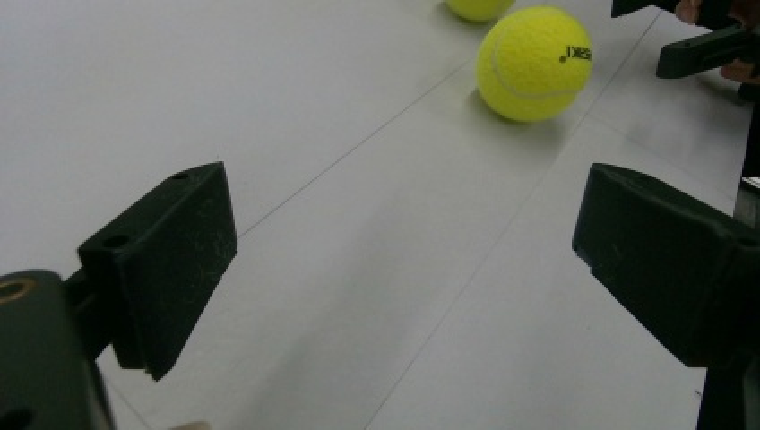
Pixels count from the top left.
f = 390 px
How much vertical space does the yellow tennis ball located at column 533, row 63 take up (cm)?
I'd say 6.4 cm.

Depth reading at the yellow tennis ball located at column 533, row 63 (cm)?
About 21.1 cm.

